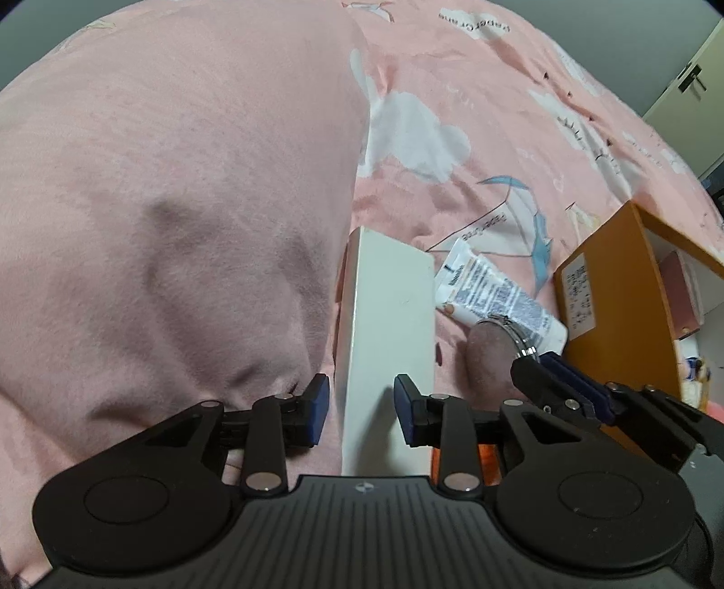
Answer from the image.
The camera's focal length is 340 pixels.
Euclidean distance pixel <522, 295> to pixel <536, 385> (cm): 10.6
pixel <536, 385> distance from lens (cm): 15.1
pixel <521, 178> camera range (cm): 28.5
sensor-to-pixel <572, 274> distance (cm): 26.1
lens-to-pixel <522, 295> distance (cm): 23.9
pixel <479, 97> z-depth (cm): 32.4
